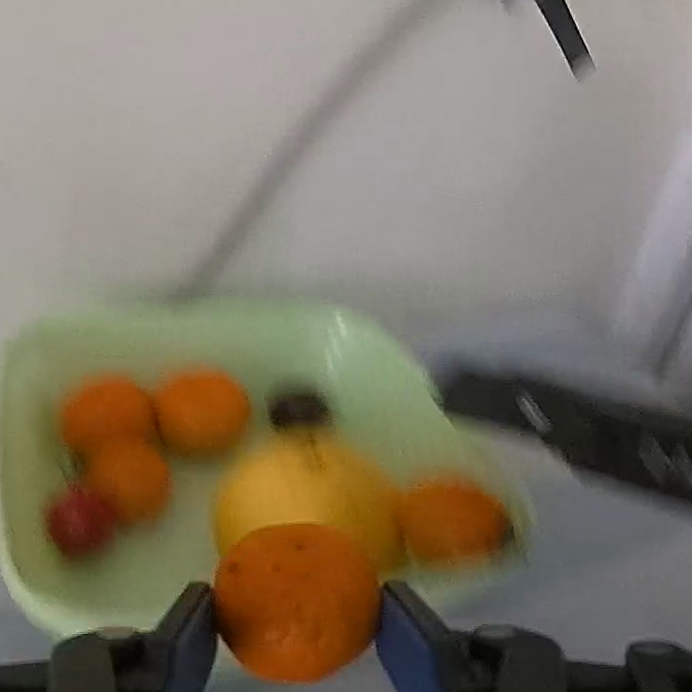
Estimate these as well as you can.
the small orange fruit near (125, 471) aperture needed ... 35 mm
the small orange fruit near (125, 471) distance from lens ... 257 mm
Euclidean distance the small orange fruit near (125, 471) to the pale green basket near (377, 393) ... 120 mm
